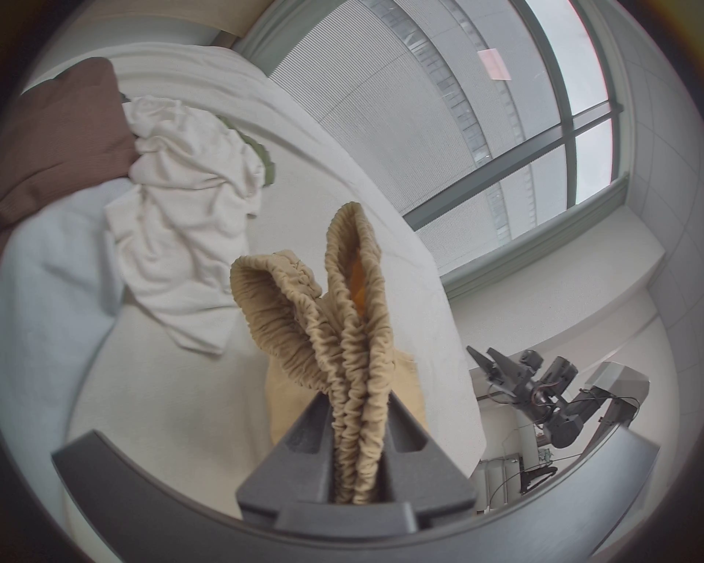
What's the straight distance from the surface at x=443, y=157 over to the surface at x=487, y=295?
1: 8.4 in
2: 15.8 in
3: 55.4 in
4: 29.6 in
3
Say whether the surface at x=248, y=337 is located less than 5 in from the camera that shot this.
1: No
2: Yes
1
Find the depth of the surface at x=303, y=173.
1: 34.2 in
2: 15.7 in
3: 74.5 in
2
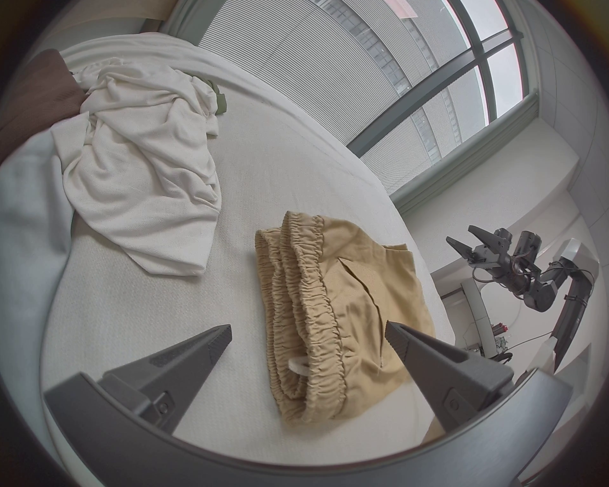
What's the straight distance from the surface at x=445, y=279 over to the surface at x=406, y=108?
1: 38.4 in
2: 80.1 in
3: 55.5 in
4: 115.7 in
2
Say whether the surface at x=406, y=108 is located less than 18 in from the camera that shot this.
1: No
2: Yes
1
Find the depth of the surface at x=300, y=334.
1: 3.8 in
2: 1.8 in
1
